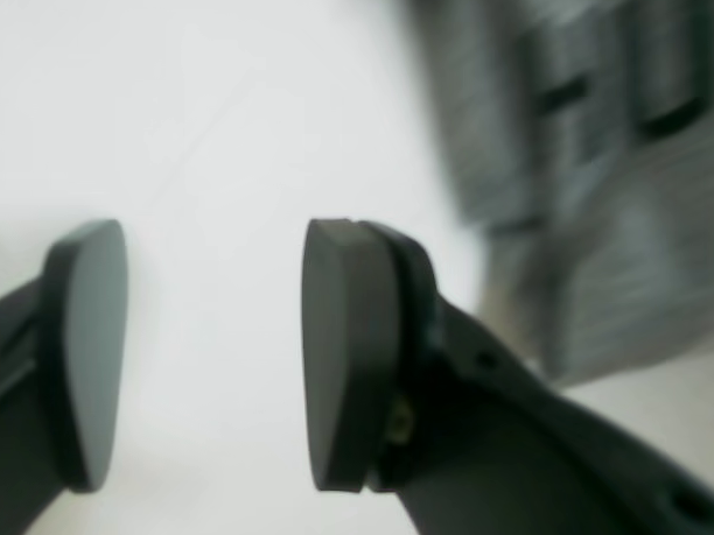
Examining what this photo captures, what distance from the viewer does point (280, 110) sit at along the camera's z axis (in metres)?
0.17

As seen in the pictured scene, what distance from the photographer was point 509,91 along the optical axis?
186 mm

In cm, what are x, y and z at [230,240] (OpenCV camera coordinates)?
(-3.4, -0.7, 16.8)

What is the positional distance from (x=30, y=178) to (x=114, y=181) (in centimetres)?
2.2

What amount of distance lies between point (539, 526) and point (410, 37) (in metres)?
0.15

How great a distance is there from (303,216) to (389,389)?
0.09 m

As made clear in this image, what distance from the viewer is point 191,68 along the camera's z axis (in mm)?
168

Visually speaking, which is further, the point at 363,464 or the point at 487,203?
the point at 487,203

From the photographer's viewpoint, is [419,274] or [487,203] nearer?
[419,274]

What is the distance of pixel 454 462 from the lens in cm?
8.6

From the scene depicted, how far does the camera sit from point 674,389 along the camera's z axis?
204mm

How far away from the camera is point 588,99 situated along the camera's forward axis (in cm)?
18.7

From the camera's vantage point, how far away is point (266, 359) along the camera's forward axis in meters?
0.17

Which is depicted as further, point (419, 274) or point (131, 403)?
point (131, 403)

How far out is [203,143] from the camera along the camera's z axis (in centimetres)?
16.8

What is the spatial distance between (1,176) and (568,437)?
0.481ft

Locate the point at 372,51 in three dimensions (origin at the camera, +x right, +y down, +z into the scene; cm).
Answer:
(0.3, -5.9, 18.3)

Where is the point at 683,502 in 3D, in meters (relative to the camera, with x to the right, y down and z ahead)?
(0.029, 0.022, 0.064)

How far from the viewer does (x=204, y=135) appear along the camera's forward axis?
0.551 feet

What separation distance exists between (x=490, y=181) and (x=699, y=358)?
0.264ft

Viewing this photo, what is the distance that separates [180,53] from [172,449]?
0.349 ft
